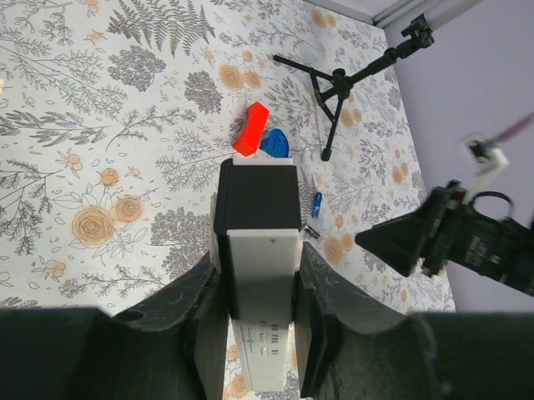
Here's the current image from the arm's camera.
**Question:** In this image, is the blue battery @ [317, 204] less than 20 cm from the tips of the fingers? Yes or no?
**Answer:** No.

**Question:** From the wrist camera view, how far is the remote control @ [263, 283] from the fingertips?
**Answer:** 3.9 cm away.

